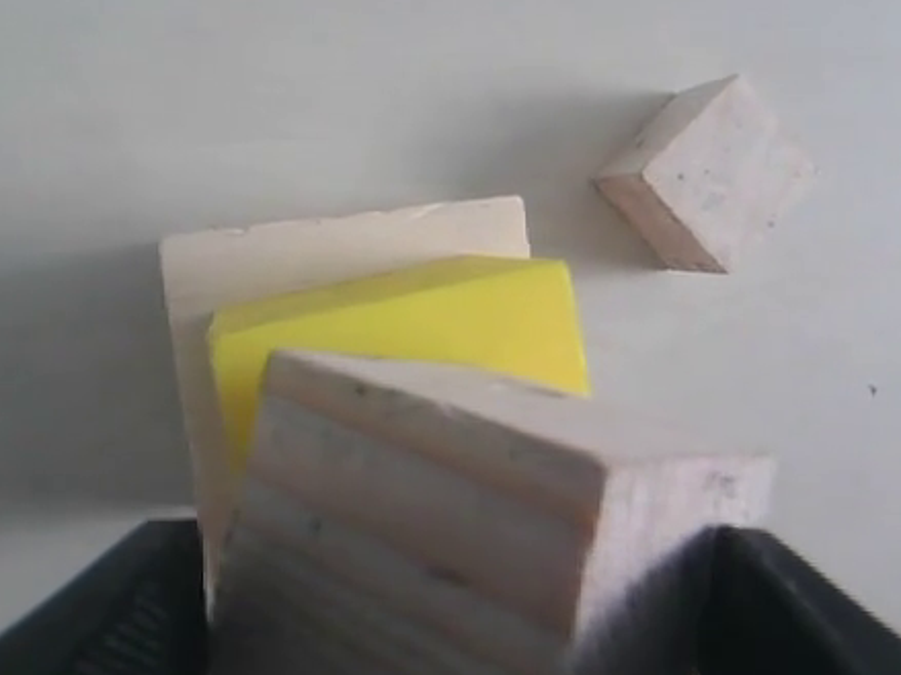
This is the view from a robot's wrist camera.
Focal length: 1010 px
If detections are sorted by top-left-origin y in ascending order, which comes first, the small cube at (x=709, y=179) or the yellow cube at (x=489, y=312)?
The small cube
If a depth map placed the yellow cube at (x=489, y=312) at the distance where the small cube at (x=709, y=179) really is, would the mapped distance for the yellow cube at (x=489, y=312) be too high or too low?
Too high
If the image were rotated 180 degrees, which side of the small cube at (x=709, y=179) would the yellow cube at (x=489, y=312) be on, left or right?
Right
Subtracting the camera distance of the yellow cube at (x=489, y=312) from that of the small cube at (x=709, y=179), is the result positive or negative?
Positive
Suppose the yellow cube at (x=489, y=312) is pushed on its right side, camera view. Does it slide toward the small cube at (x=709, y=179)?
No
